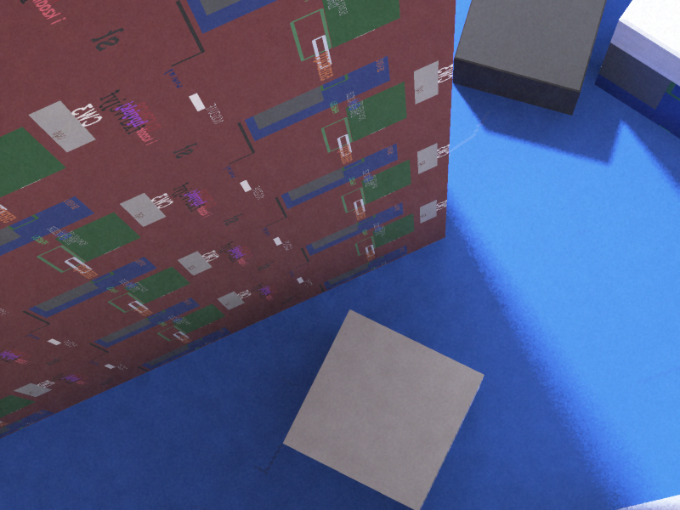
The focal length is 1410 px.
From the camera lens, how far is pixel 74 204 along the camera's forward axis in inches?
8.70

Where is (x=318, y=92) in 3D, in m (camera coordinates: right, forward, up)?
(-0.003, 0.220, 0.026)

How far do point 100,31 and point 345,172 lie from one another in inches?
4.52

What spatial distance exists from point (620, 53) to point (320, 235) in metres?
0.099

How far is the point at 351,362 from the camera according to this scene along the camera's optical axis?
34.8 cm

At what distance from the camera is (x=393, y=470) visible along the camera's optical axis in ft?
1.123

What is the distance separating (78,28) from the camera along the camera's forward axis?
0.161m

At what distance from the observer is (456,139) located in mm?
394

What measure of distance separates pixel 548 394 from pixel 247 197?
0.148 meters

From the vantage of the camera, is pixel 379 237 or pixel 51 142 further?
pixel 379 237

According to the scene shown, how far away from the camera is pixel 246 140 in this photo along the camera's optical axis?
0.228 metres

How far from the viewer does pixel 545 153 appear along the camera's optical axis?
39.2cm

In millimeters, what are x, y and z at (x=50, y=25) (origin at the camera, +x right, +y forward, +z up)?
(-32, 157, 26)

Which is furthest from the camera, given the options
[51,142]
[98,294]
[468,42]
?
[468,42]

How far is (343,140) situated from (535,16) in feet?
0.458

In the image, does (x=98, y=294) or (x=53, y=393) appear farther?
(x=53, y=393)

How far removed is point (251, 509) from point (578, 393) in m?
0.094

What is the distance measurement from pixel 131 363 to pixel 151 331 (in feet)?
0.100

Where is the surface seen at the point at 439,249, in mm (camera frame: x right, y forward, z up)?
(27, 389, 2)

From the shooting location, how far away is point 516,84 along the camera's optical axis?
381 mm

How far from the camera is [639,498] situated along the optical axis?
373 millimetres

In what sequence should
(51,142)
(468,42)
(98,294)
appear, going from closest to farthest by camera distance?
1. (51,142)
2. (98,294)
3. (468,42)

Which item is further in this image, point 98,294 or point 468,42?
point 468,42
